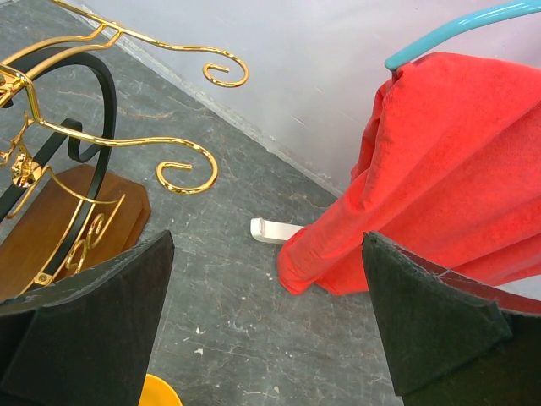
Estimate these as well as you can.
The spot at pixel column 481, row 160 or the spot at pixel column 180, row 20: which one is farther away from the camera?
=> The spot at pixel column 180, row 20.
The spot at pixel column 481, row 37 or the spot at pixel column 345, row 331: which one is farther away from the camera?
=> The spot at pixel column 345, row 331.
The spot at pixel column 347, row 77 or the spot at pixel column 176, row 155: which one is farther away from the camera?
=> The spot at pixel column 176, row 155.
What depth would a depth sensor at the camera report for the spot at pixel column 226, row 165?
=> Roughly 56.4 cm.
